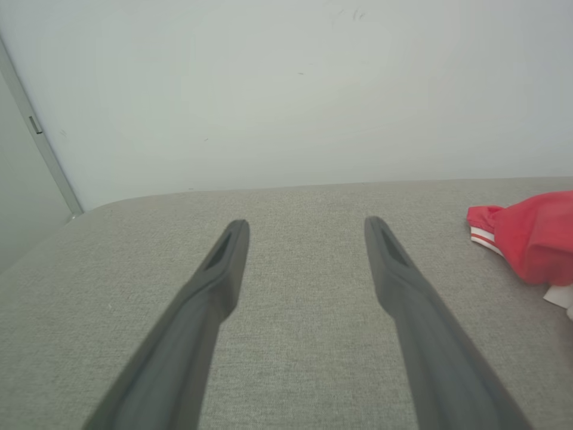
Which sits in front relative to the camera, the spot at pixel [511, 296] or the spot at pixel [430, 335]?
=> The spot at pixel [430, 335]
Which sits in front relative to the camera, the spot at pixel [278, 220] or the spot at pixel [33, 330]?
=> The spot at pixel [33, 330]
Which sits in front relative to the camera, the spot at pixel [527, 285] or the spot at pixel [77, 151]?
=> The spot at pixel [527, 285]
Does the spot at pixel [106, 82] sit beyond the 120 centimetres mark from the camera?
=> Nope
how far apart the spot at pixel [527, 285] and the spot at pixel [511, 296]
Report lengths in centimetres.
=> ~2.4 centimetres
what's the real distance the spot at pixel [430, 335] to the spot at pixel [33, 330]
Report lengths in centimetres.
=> ~33.9 centimetres
